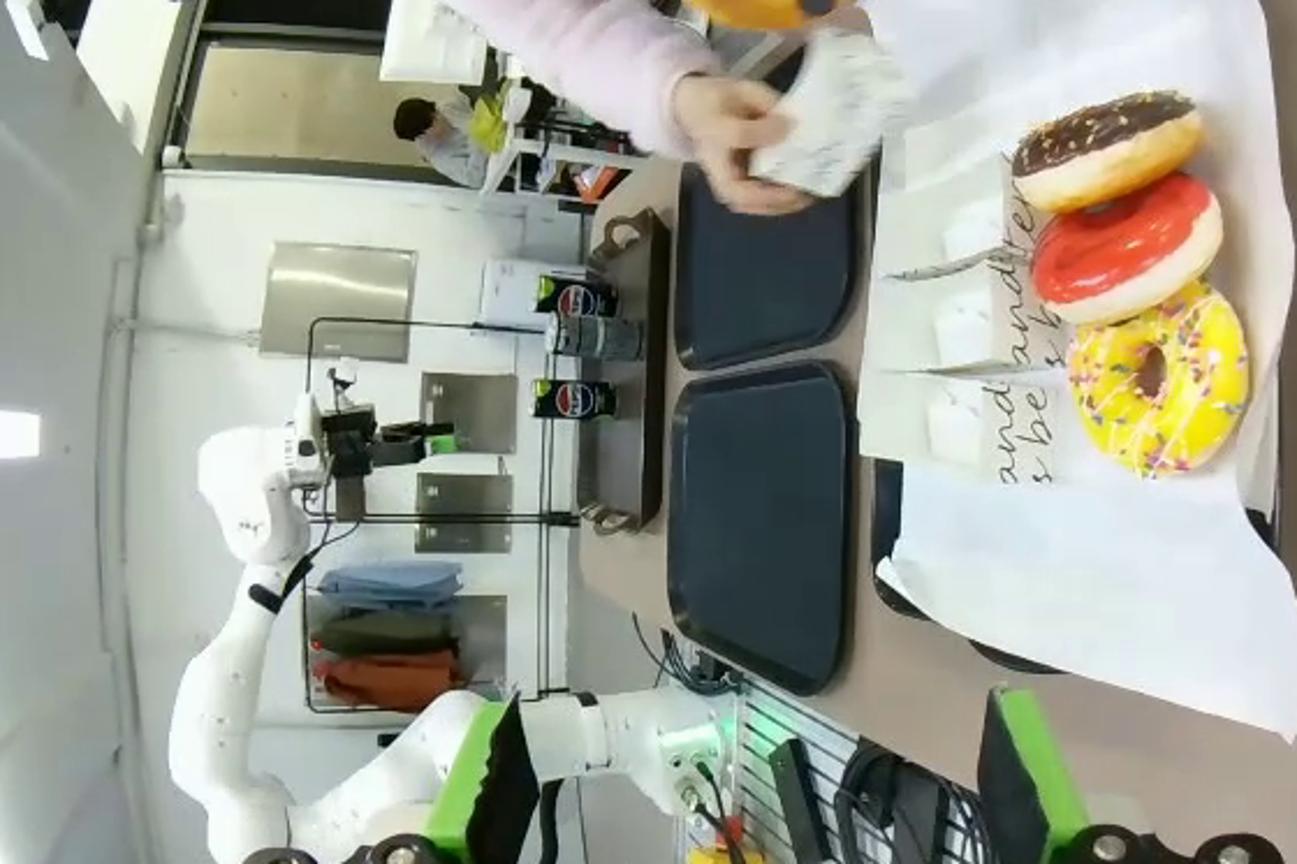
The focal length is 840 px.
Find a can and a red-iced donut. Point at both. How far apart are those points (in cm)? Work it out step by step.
Can: pixel (557, 397), depth ≈ 109.4 cm
Red-iced donut: pixel (1112, 258), depth ≈ 32.0 cm
Gap across the image ≈ 39.2 cm
Depth gap = 109.4 − 32.0 = 77.4 cm
Total distance = √(gap across the image² + depth gap²) = √(39.2² + 77.4²) = 86.8 cm
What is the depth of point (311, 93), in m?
3.653
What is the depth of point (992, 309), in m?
0.400
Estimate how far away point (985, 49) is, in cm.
45.4
